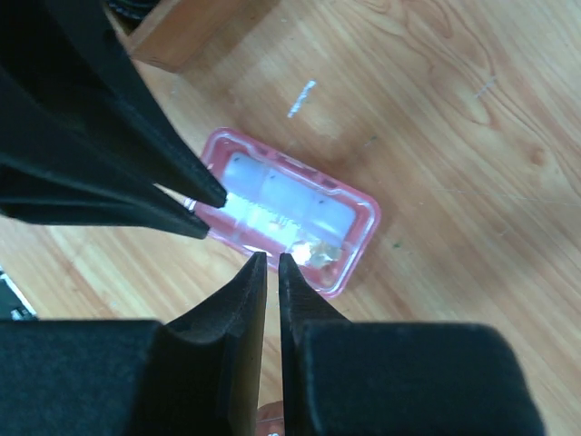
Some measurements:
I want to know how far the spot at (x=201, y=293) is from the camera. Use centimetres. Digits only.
25.9
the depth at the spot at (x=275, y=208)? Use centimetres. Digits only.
22.7
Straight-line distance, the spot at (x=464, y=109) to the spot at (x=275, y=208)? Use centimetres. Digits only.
12.3
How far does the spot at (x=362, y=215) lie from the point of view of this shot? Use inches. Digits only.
8.1
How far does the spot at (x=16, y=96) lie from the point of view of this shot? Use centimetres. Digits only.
8.8
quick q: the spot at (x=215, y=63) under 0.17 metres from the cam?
No.
